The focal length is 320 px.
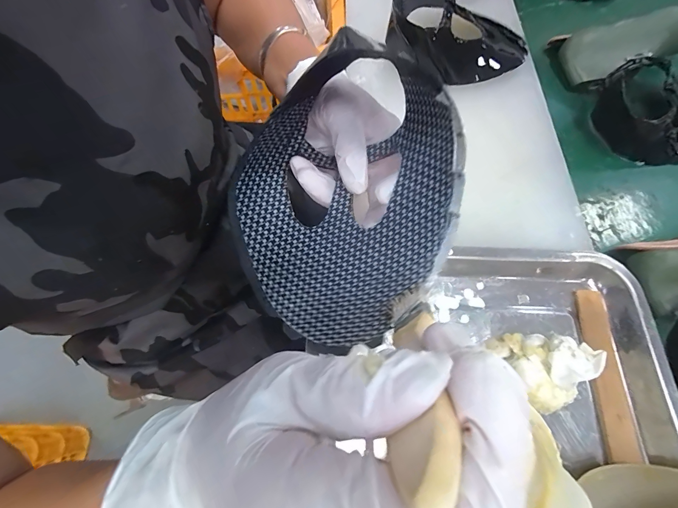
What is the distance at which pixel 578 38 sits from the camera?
0.45 metres

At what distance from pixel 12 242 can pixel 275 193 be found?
14.4cm

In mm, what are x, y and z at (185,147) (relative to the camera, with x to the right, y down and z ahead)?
(-122, -84, 249)

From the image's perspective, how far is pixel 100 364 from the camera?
1.285 feet

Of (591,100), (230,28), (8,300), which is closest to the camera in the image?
(8,300)

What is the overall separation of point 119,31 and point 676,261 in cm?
50.5

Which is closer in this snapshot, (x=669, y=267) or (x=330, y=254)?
(x=330, y=254)

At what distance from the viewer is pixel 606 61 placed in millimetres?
430

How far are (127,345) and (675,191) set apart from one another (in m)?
0.69

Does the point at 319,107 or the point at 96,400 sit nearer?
the point at 319,107

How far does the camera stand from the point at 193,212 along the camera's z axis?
0.28 meters

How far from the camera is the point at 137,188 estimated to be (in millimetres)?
213

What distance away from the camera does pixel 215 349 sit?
0.39m

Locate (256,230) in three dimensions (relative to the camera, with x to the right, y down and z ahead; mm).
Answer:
(-58, -17, 224)

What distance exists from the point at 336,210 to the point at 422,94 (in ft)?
0.29

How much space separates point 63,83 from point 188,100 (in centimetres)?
9.6

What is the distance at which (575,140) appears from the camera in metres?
0.46

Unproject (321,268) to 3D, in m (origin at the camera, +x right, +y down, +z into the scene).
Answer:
(-0.012, 0.010, 0.221)

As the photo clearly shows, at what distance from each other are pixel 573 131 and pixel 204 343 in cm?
57.8

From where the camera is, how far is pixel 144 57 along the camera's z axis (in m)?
0.20

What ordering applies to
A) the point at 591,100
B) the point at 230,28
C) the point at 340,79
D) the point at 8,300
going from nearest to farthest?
1. the point at 8,300
2. the point at 340,79
3. the point at 230,28
4. the point at 591,100

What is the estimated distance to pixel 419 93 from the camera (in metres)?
0.19
